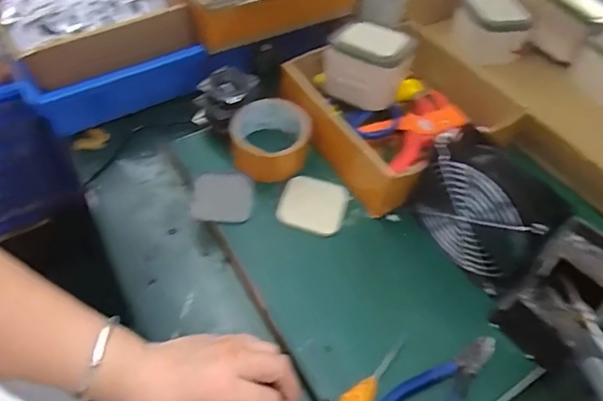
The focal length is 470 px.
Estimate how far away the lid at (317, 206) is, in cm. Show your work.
Edges: (280, 194), (344, 215)
Real size: about 7.3 cm
Size in the image = sqrt((344 - 280)^2 + (215 - 194)^2) = 67 px
Distance = focal length * real size / size in the image = 470 * 7.3 / 67 = 51.2 cm
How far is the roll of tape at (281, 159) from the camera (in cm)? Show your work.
Edges: (270, 98), (270, 182)
Real size: about 9.8 cm
Size in the image = 182 - 98 = 84 px
Distance = focal length * real size / size in the image = 470 * 9.8 / 84 = 54.8 cm
